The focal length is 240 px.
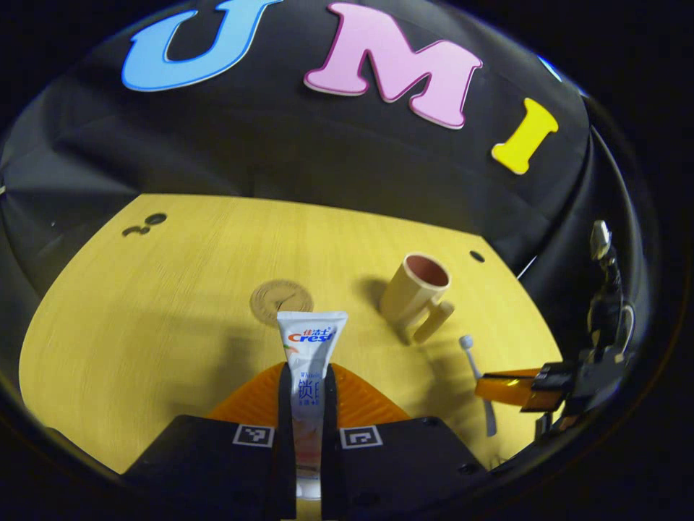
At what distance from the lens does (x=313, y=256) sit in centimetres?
42.5

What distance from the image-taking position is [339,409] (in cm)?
7.8

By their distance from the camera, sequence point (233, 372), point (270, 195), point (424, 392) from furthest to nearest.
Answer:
point (270, 195) > point (424, 392) > point (233, 372)

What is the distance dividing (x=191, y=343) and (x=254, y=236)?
10.52 inches

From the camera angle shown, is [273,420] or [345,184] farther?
[345,184]

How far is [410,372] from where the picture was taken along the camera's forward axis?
0.875ft

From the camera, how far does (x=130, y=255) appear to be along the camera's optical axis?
0.278m

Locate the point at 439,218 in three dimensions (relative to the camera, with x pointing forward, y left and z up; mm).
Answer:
(639, -278, 138)

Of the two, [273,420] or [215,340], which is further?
[215,340]

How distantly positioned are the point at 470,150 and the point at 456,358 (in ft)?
1.709

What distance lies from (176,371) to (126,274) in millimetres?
214

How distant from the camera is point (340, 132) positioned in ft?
1.317

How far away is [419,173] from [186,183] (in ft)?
1.833

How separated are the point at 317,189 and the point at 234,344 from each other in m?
0.421

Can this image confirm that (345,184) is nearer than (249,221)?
No

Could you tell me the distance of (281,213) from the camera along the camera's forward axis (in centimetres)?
51.7

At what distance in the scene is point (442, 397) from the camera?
0.236m

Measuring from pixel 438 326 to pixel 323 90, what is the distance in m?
0.469

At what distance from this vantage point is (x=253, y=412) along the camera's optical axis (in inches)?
2.68

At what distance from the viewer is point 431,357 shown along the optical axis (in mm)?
292

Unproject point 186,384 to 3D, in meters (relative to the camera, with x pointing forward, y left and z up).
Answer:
(0.174, 0.171, -0.158)

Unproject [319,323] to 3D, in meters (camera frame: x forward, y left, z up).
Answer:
(0.120, 0.014, -0.038)

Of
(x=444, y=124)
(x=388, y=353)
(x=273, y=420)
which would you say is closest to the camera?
(x=273, y=420)
